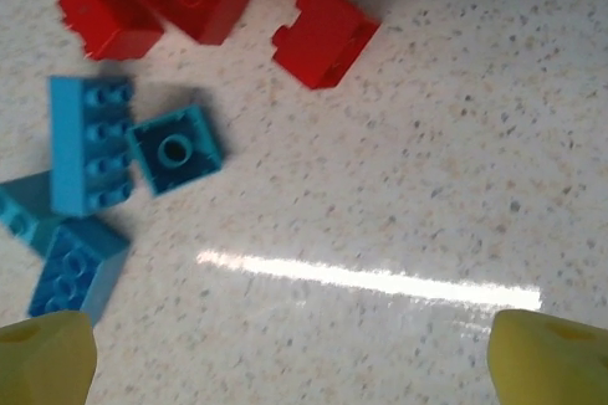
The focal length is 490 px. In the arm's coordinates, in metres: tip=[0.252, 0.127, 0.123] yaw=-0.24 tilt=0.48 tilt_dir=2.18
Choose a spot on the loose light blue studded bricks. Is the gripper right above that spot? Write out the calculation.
Loose light blue studded bricks: at (88, 180)
Spot straight below the gripper: (392, 198)
Error right in the picture ≈ -0.133 m
Error up in the picture ≈ 0.005 m
Picture right, in the arm's axes = (cos(yaw), sin(yaw)) = (cos(-0.24), sin(-0.24)) = (0.971, -0.238)
Picture up, in the arm's axes = (-sin(yaw), cos(yaw)) = (0.238, 0.971)
Move = error right × picture right + error up × picture up = -0.133 × (0.971, -0.238) + 0.005 × (0.238, 0.971) = (-0.128, 0.037) m
Target = tip + move = (0.252, 0.127) + (-0.128, 0.037) = (0.124, 0.164) m
Length of the move = √((-0.128)² + 0.037²) = 0.133 m
Lined up (within 0.02 m)? 0.133 ≥ 0.02, so no
